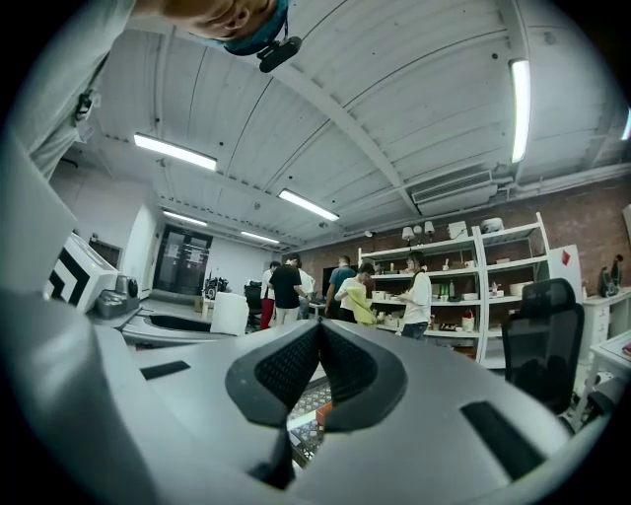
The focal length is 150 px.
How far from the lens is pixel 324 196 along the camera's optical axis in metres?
2.795

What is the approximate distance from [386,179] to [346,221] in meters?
1.702

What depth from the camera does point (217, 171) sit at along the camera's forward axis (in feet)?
7.061

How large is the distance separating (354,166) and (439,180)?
1.389m

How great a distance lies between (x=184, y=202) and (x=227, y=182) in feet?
7.408

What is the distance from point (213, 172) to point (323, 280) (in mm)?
3390

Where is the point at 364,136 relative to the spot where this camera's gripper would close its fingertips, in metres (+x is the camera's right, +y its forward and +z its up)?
(0.508, 1.307, 1.311)

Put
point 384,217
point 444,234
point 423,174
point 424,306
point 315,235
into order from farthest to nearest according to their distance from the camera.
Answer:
point 315,235, point 384,217, point 444,234, point 423,174, point 424,306

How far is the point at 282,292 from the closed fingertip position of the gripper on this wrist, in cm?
219.8

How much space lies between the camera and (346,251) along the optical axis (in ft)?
13.340

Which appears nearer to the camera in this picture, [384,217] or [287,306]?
[287,306]

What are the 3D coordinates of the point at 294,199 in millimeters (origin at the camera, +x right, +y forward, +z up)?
(-398, 2259, 764)

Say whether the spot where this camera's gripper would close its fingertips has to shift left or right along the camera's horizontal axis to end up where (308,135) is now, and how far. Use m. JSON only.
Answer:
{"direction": "left", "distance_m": 0.134}

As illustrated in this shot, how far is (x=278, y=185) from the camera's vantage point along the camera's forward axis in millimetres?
2567

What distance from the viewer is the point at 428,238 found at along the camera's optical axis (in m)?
2.363

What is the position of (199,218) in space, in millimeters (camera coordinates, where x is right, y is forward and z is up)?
(-3585, 3717, 896)

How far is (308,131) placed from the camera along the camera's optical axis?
1.502m

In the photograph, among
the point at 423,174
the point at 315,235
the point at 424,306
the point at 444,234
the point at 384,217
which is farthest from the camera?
the point at 315,235

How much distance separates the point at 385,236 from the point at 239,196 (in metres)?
3.392

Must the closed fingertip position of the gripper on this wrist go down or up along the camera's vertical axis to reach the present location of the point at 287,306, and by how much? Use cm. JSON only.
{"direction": "down", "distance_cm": 80.8}

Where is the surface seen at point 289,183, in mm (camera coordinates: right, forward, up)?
(-537, 2498, 1144)

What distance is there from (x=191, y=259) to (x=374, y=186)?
20.854ft

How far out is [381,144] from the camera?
1.557 metres

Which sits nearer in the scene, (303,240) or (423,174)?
(423,174)

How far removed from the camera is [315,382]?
0.649 metres

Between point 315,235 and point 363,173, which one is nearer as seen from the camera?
point 363,173

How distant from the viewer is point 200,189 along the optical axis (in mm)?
2671
